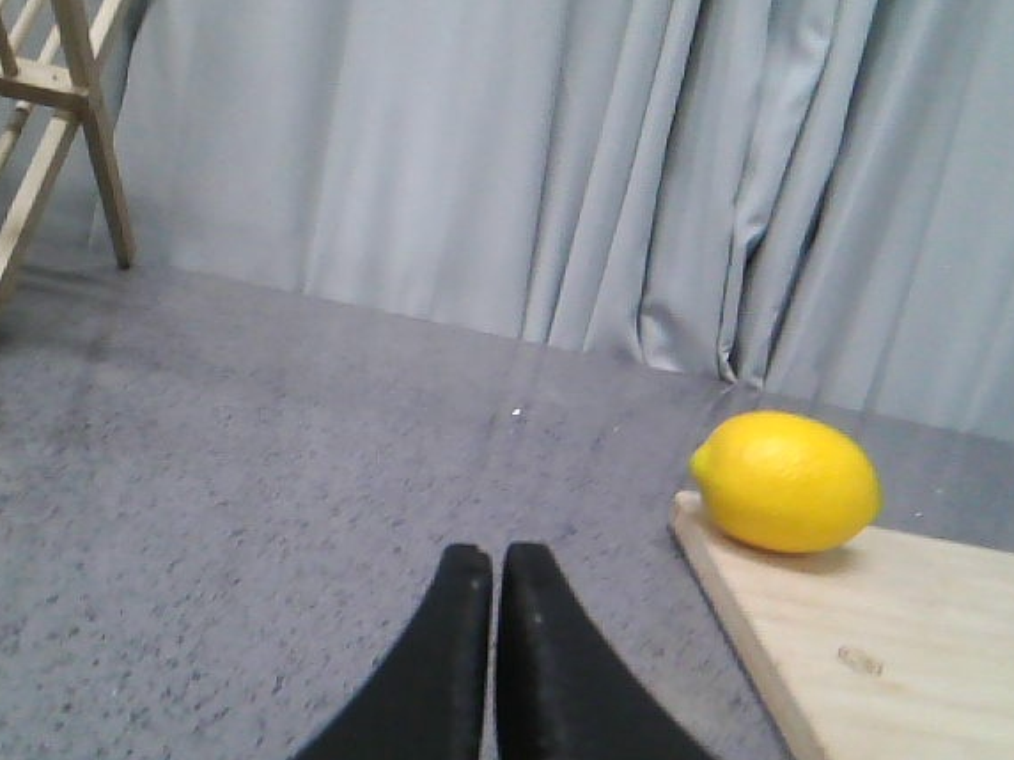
(1) I'd like the distance from the camera to the lemon @ [789, 480]. [inches] Just the number.
Solution: 15.4
(2) I'd like the distance from the camera to the wooden rack @ [11, 128]. [inches] Just the number.
Solution: 21.3
(3) Please work out how wide the lemon @ [789, 480] is. [inches] Just the number.
Solution: 3.3
